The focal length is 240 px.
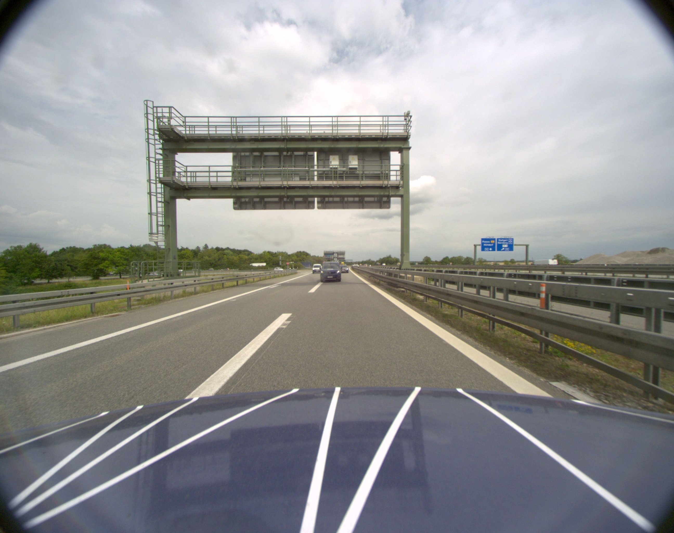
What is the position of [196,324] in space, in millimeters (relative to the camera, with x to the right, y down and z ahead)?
(-4200, 1654, 7022)

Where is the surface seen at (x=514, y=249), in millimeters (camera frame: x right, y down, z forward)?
(52121, -5794, 69834)

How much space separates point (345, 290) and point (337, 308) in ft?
18.5

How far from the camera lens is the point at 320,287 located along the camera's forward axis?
16.9m

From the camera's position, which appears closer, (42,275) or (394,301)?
(394,301)

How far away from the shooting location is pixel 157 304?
11459mm

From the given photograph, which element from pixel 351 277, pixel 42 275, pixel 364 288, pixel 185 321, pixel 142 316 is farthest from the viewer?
pixel 42 275

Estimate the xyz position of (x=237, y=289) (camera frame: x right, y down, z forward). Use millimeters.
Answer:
(-7407, 1488, 17369)

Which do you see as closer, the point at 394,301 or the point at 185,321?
the point at 185,321

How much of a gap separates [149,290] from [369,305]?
11.7 meters

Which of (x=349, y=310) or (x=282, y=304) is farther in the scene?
(x=282, y=304)

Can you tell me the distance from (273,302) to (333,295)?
3199 mm

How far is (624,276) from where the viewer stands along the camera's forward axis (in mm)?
19483

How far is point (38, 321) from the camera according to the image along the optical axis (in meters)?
7.33

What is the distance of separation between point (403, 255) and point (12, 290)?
6579 cm

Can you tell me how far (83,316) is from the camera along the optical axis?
912 cm

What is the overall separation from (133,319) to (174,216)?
900cm

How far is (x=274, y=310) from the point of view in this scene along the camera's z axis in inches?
351

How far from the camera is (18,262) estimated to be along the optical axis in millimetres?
71745

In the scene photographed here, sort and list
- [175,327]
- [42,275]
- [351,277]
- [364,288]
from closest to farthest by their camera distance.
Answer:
[175,327], [364,288], [351,277], [42,275]

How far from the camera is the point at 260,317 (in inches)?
307

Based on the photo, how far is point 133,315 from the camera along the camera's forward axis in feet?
28.8

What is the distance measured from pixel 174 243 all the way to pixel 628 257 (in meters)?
114
